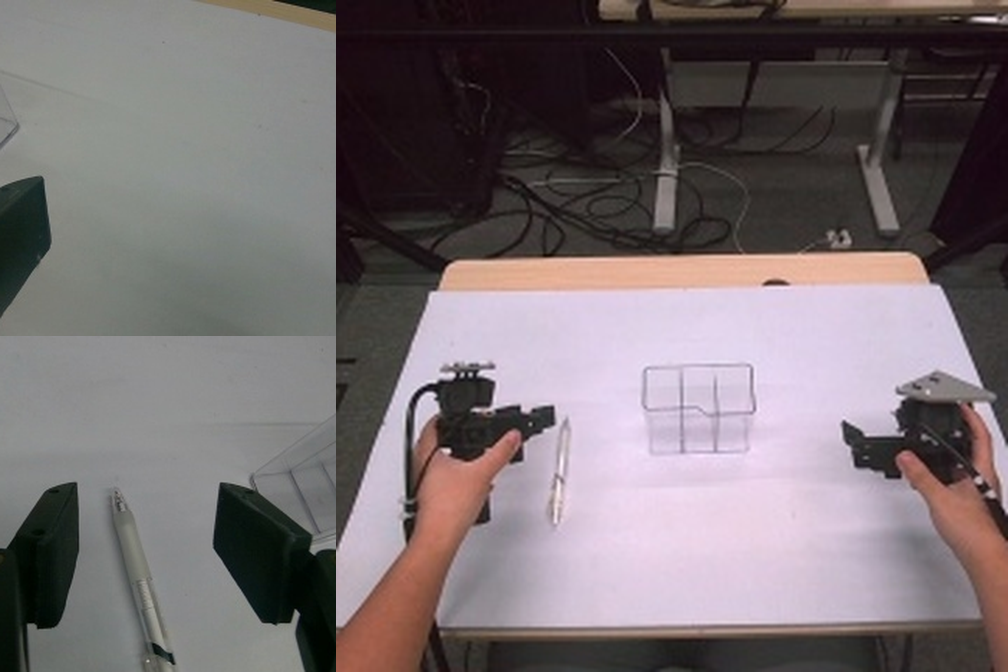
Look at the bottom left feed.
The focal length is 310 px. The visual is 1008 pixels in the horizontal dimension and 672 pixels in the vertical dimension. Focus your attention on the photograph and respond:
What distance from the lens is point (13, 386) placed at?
0.183 metres

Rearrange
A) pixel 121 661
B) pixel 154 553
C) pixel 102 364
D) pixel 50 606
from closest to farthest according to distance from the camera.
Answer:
pixel 50 606
pixel 121 661
pixel 154 553
pixel 102 364

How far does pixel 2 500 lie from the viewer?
15.4cm

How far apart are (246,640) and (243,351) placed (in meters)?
0.255

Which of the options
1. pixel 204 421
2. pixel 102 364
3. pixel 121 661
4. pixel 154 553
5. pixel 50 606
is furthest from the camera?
pixel 204 421

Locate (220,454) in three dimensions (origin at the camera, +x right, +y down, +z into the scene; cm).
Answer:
(3.7, -3.7, 23.7)

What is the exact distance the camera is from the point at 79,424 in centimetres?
19.4

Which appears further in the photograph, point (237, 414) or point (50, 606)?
point (237, 414)

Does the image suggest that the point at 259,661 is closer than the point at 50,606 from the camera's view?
No

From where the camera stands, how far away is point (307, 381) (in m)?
0.330

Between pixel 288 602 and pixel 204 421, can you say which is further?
pixel 204 421

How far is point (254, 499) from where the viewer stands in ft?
0.325

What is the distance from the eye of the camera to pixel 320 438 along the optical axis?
0.663 feet

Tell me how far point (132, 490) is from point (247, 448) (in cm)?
10.9

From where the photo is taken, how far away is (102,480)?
0.607ft

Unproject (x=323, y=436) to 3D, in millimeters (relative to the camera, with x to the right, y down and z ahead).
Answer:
(92, -41, 200)

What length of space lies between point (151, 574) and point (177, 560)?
1.9cm

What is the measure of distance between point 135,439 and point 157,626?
11.8cm

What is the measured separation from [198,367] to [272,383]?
0.077 m

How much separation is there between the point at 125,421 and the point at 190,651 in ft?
0.482

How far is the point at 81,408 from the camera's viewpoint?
19.9 centimetres

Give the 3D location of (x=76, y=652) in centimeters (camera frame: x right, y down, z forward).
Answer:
(-4.3, 7.0, 14.2)

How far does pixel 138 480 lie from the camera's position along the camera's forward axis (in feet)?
0.644
